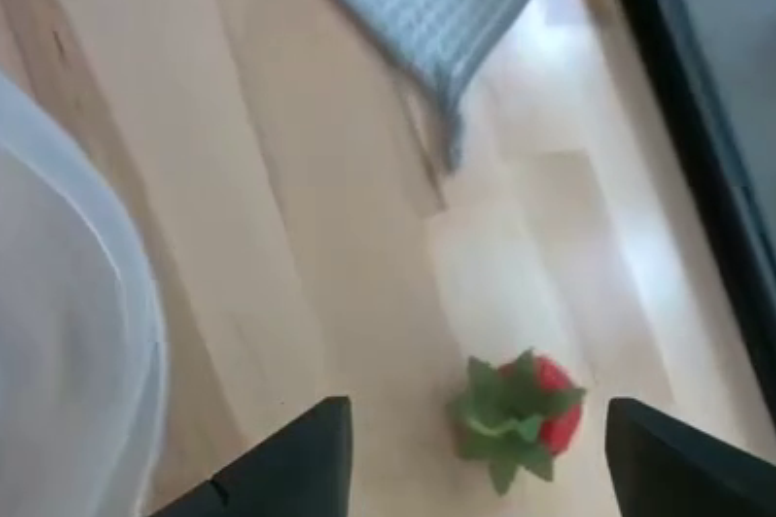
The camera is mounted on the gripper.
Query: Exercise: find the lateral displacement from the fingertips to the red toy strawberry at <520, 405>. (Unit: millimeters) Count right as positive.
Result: +15
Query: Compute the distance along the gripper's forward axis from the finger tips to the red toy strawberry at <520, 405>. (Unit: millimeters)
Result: 74
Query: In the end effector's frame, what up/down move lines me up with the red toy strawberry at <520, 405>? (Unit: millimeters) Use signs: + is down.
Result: +37
